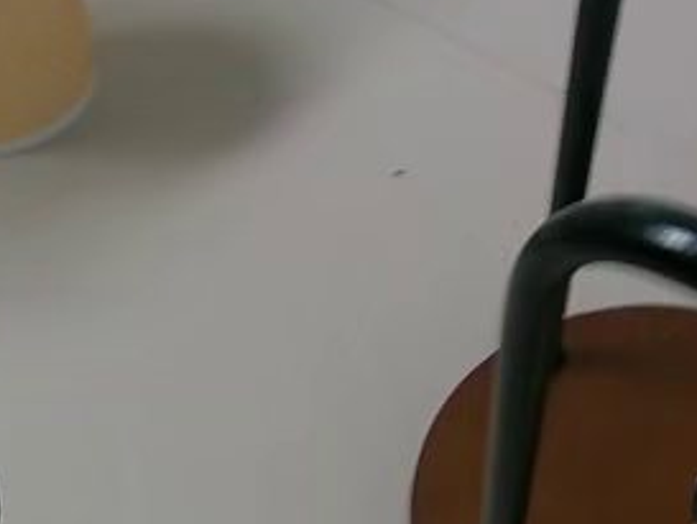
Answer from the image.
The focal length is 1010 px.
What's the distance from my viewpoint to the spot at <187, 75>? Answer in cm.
Roughly 30.5 cm.
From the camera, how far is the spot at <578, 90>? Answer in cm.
Roughly 16.9 cm.
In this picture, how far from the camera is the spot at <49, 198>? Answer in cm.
Roughly 27.6 cm.
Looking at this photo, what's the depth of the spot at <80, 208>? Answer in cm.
Roughly 27.3 cm.
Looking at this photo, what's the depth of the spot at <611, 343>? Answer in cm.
Roughly 22.7 cm.
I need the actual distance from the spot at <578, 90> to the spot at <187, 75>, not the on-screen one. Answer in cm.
Roughly 16.2 cm.
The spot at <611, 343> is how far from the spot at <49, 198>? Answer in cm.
Roughly 15.2 cm.
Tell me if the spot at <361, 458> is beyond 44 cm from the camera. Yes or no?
No.
